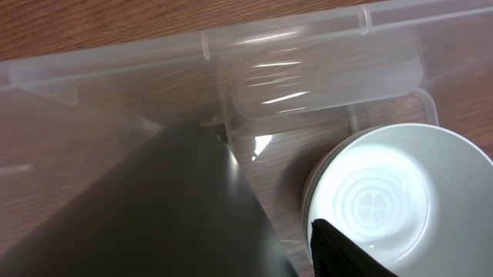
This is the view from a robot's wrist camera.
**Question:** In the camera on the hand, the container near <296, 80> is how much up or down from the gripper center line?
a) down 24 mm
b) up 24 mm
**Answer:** b)

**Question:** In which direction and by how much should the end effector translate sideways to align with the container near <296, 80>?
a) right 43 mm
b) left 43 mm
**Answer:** a)

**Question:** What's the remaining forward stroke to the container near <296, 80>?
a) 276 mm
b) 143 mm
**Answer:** b)

